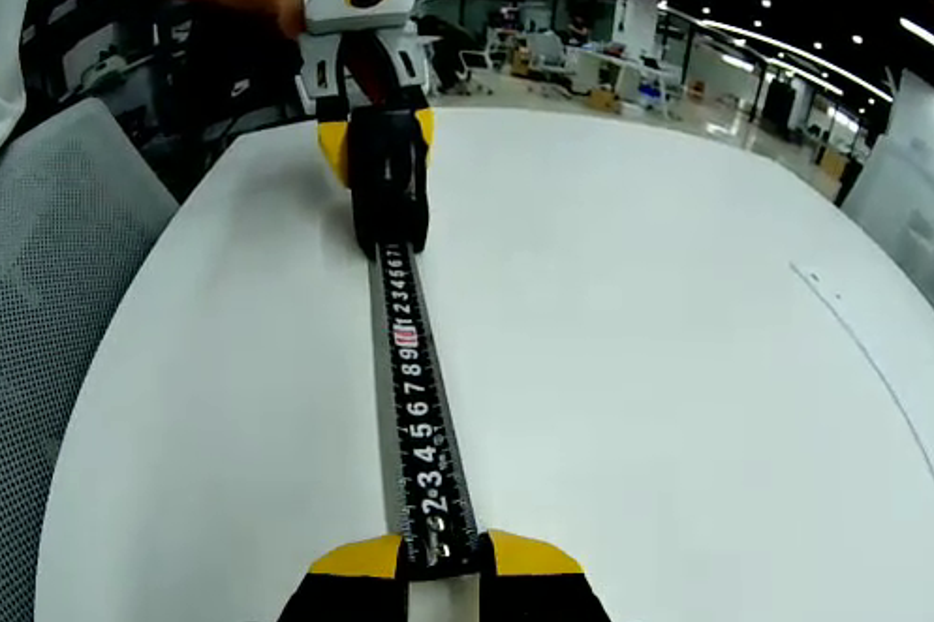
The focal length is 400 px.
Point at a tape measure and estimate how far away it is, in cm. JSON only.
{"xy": [438, 530], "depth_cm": 11.0}
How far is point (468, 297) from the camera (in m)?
0.214
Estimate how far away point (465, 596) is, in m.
0.105
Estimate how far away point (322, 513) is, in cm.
12.4
